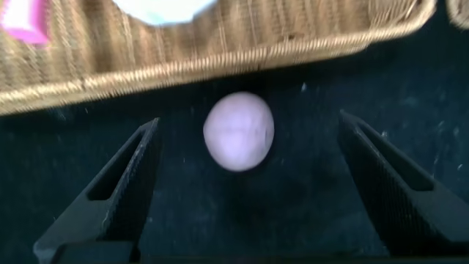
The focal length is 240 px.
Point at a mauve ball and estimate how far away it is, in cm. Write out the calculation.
Location: (238, 125)
Opposite edges: (227, 95), (251, 168)
Span in the image = √((251 − 227)² + (168 − 95)²) = 77 px
True span ≈ 6.7 cm
Distance = focal length × true span ÷ span in the image = 240 × 6.7 ÷ 77 = 20.9 cm
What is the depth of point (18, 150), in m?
0.225
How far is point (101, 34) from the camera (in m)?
0.219
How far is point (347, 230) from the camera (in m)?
0.263
